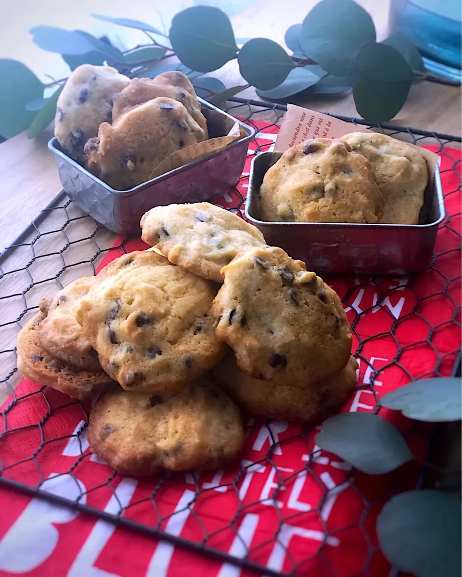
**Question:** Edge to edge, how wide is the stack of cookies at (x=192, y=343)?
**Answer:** approx. 14.0 centimetres

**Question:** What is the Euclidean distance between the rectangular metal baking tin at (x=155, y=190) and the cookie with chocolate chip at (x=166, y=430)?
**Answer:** approx. 15.4 centimetres

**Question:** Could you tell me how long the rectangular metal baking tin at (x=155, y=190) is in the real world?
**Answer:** approx. 9.6 centimetres

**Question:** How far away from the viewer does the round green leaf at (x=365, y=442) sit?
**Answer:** approx. 35.2 centimetres

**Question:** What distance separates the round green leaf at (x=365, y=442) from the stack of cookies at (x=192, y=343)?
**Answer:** approx. 8.2 centimetres

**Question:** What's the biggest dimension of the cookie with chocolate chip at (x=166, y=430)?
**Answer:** approx. 6.5 centimetres

